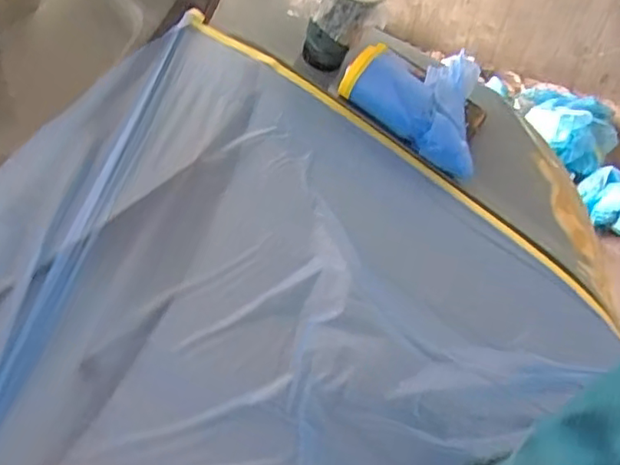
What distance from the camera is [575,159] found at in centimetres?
177.2

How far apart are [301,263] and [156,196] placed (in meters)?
0.143

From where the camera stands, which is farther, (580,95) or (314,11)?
(580,95)

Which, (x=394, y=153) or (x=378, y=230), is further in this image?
(x=394, y=153)

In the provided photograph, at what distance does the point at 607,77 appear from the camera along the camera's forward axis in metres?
1.994

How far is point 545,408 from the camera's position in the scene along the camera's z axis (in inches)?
21.87

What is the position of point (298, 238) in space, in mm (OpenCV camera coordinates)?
(-10, 5, 580)

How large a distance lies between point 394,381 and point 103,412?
22.9cm

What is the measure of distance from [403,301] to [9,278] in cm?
33.7

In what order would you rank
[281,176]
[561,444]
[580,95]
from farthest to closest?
[580,95] → [281,176] → [561,444]

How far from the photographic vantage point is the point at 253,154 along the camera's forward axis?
634 millimetres

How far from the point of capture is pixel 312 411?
48.8 cm

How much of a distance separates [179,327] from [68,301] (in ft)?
0.295

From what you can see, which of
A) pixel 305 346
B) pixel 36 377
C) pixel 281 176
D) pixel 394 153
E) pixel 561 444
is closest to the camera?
pixel 561 444

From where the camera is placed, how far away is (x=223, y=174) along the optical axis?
59.5 centimetres

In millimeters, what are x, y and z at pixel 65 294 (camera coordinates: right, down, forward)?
(-195, 49, 492)

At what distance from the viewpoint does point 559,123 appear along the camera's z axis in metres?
1.738

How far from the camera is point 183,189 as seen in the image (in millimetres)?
555

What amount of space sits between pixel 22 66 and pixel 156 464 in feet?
2.784

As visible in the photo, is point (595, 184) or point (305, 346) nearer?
point (305, 346)

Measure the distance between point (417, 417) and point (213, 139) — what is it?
338 mm

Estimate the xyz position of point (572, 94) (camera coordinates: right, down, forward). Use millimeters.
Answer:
(858, -451, 2008)

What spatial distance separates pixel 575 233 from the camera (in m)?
0.741
